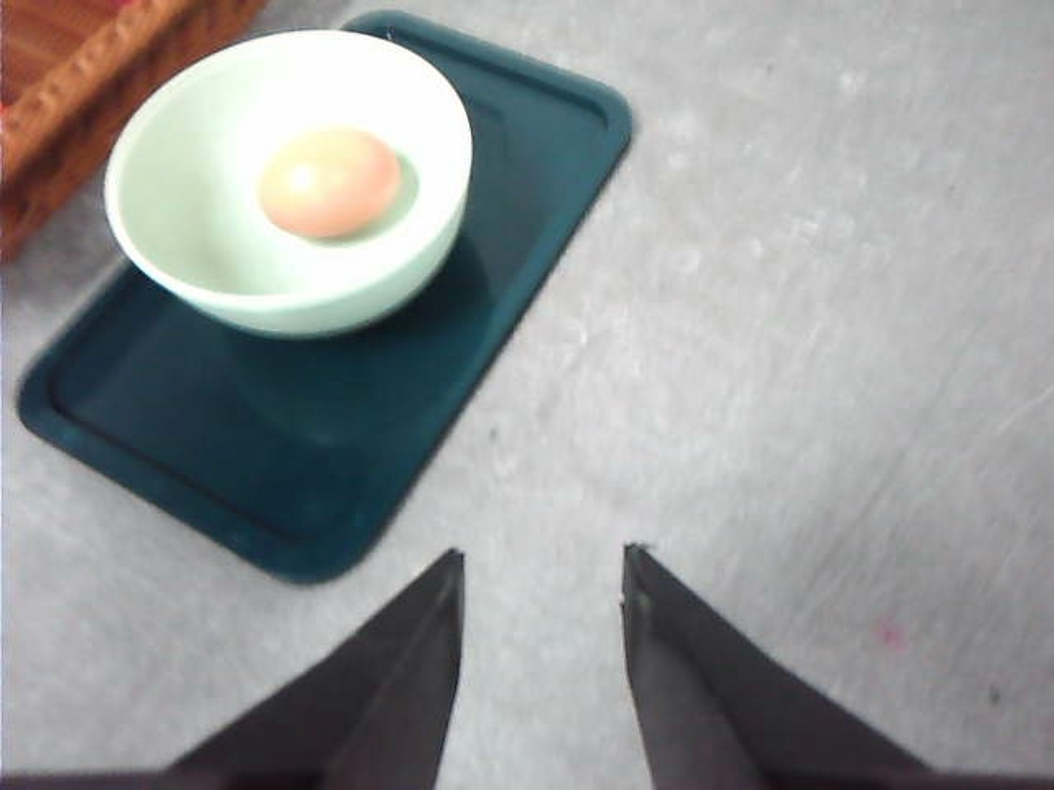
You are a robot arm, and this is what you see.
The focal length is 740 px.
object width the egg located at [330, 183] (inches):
2.3
